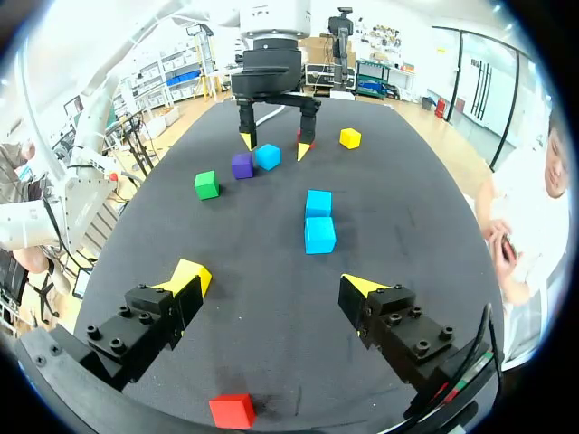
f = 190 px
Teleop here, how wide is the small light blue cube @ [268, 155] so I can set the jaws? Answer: 4.5 centimetres wide.
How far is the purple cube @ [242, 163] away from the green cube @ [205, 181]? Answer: Around 6.3 centimetres.
